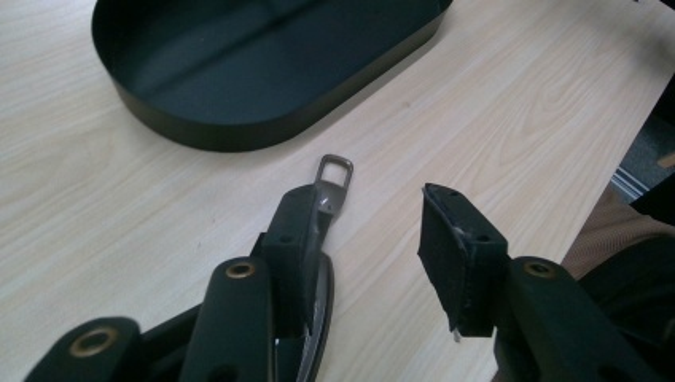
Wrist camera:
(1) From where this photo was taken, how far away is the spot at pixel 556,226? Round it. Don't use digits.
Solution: nine inches
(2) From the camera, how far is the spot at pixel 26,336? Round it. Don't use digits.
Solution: six inches
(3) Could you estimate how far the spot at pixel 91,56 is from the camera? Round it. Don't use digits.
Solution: nine inches
